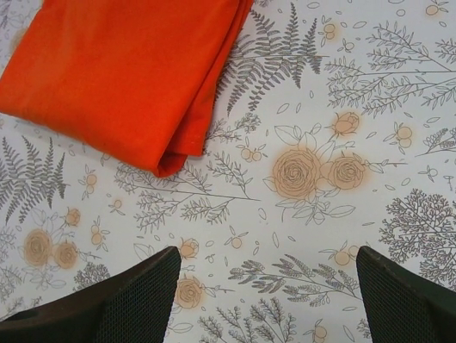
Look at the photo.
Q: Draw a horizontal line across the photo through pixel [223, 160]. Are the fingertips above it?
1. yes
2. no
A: 2
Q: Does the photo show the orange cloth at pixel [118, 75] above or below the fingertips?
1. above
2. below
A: 1
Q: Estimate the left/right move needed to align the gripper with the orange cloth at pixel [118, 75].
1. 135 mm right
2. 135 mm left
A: 2
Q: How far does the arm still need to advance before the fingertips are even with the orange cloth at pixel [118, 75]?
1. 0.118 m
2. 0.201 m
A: 2
